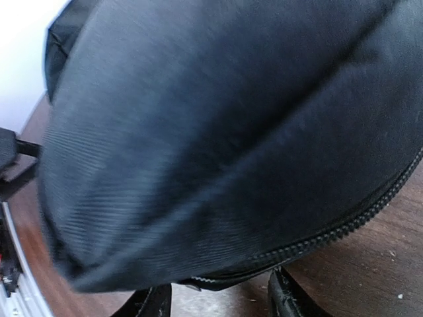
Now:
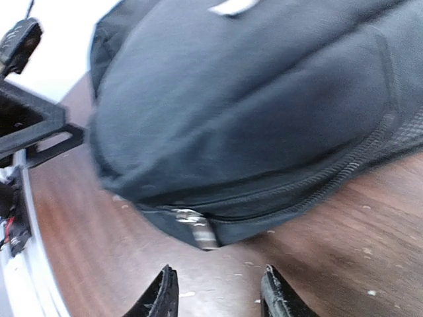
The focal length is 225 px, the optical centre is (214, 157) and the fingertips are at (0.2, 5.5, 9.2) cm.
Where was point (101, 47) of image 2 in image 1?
[55, 55]
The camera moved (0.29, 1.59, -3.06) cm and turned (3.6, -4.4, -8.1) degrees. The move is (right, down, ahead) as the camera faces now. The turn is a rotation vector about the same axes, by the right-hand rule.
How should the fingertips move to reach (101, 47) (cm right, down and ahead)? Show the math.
In image 1: (55, 55)
Lens distortion: too large to triangulate
Depth by eye ~ 20.6 cm
Right of the camera ~ -12.5 cm
Down from the camera ~ -12.1 cm
From the fingertips = (right, down, depth) - fingertips = (-12.5, -12.1, 20.6) - (0.2, 5.5, 9.2) = (-12.7, -17.6, 11.4) cm
Between the fingers? no
